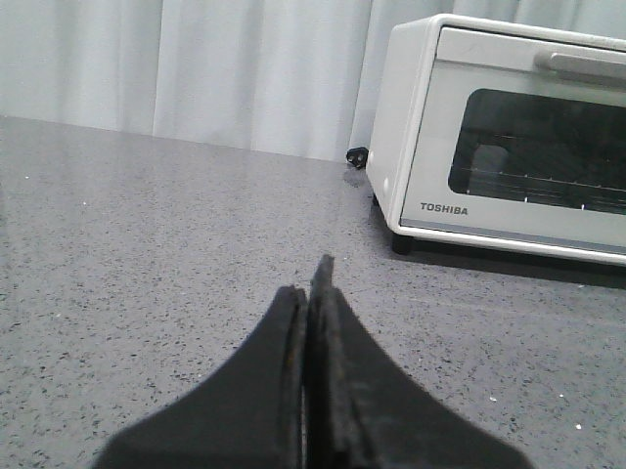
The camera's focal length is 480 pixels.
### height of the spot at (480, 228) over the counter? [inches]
It's 1.6 inches up.

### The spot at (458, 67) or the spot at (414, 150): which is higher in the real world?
The spot at (458, 67) is higher.

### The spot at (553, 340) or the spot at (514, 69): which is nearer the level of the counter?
The spot at (553, 340) is lower.

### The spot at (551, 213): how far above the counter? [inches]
It's 2.4 inches up.

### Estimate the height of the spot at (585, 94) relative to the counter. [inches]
Its height is 6.3 inches.

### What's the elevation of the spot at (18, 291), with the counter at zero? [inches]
It's 0.0 inches up.

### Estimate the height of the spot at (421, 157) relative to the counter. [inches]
It's 3.7 inches up.

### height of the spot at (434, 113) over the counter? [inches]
Its height is 5.2 inches.

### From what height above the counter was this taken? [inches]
The camera is at 6.6 inches.

